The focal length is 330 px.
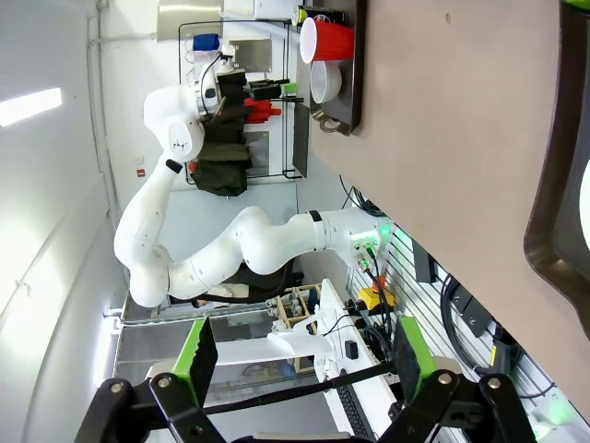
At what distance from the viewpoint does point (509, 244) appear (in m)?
0.333

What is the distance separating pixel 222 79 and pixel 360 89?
294mm

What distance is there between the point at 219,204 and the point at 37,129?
2.945 meters

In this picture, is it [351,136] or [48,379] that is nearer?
[351,136]

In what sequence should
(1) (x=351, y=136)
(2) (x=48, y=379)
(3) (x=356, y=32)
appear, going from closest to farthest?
1. (3) (x=356, y=32)
2. (1) (x=351, y=136)
3. (2) (x=48, y=379)

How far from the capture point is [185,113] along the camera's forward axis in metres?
0.671

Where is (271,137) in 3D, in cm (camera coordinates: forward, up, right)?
(459.8, 129.0, -39.6)

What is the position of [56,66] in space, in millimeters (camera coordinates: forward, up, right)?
(2344, 1569, -2349)

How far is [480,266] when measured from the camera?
384 millimetres

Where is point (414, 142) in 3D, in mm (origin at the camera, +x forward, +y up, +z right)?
(500, 138, 183)

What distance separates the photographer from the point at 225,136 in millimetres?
4290

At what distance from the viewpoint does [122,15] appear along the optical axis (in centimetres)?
300.9

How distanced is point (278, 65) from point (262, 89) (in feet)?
12.277

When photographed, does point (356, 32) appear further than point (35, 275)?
No

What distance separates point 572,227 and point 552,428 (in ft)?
1.161

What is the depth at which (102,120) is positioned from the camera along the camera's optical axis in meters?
3.460

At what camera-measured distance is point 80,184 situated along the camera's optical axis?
119.64 inches

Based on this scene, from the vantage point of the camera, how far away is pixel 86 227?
3.122 m

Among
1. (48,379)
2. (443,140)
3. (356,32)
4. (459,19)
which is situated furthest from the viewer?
(48,379)

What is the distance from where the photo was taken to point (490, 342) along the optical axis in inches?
20.93

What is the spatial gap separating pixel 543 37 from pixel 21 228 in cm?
295.7

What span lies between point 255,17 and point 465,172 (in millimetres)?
4087
